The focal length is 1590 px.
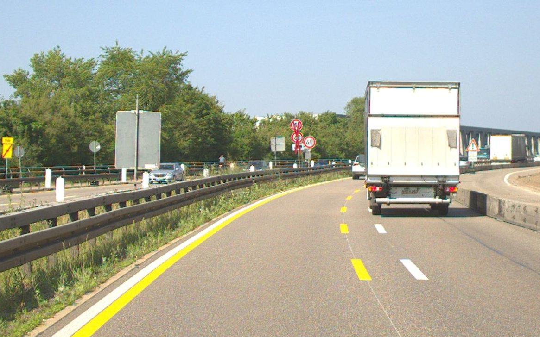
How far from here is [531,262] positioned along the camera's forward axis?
22.8 meters

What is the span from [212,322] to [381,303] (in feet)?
8.33

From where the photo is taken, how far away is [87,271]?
1860cm

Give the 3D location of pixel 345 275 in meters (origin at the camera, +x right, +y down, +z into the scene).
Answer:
(0.96, 1.35, 20.23)

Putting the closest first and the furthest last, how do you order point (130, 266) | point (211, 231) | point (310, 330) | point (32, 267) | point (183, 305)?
point (310, 330) < point (183, 305) < point (32, 267) < point (130, 266) < point (211, 231)

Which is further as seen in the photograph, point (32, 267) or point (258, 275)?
point (258, 275)

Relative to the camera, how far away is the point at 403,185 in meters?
39.0

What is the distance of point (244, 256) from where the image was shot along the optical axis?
23.7 meters

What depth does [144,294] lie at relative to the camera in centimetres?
1720

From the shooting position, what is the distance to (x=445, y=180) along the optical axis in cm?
3877

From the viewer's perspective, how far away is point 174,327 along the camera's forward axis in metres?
14.0

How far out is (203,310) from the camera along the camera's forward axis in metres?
15.6

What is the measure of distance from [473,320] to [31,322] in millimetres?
4084

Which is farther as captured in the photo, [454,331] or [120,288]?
[120,288]

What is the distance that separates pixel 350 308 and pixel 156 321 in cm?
231

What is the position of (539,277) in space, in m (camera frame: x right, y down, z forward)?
(3.40, 1.37, 20.02)

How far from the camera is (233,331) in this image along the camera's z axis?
1376 centimetres

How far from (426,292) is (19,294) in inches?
181

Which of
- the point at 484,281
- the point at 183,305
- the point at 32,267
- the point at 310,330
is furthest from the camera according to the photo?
the point at 484,281

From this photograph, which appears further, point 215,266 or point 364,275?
point 215,266

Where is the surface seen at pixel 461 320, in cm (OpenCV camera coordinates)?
(179, 141, 1482)

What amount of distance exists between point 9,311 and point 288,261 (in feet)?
26.6

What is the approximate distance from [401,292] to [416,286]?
967mm
